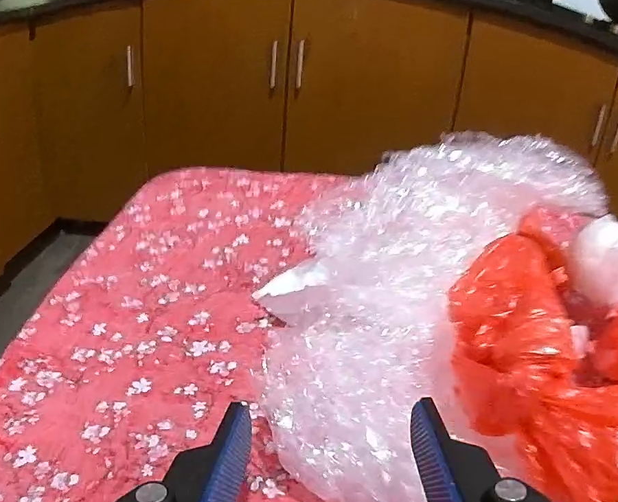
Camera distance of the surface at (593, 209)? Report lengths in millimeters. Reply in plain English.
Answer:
The surface at (593, 209) lies at roughly 208 mm from the camera.
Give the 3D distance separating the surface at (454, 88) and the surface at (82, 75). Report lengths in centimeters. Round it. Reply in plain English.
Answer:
The segment joining the surface at (454, 88) and the surface at (82, 75) has a length of 93 cm.
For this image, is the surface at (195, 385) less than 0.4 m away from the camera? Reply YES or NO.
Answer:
YES.
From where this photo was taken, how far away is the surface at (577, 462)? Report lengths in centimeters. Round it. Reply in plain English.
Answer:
The z-distance from the camera to the surface at (577, 462) is 11 cm.
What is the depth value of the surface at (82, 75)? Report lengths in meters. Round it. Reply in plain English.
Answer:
Looking through the camera, the surface at (82, 75) is about 0.95 m away.
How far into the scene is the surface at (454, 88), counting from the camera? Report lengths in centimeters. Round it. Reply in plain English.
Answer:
In this image, the depth of the surface at (454, 88) is roughly 84 cm.
